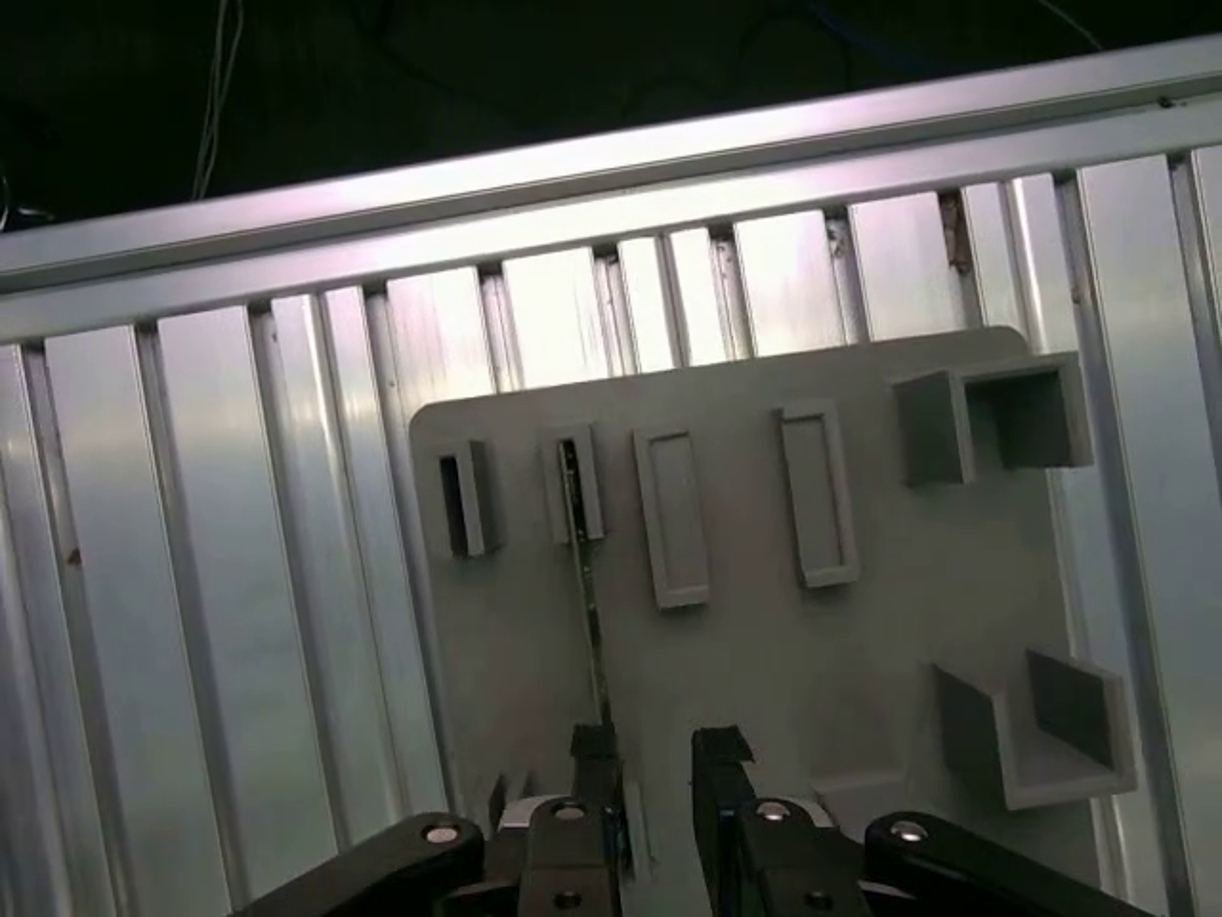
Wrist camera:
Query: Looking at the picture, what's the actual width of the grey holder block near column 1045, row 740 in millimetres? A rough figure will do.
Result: Probably around 54mm.
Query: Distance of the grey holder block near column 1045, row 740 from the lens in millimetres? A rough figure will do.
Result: Around 235mm.
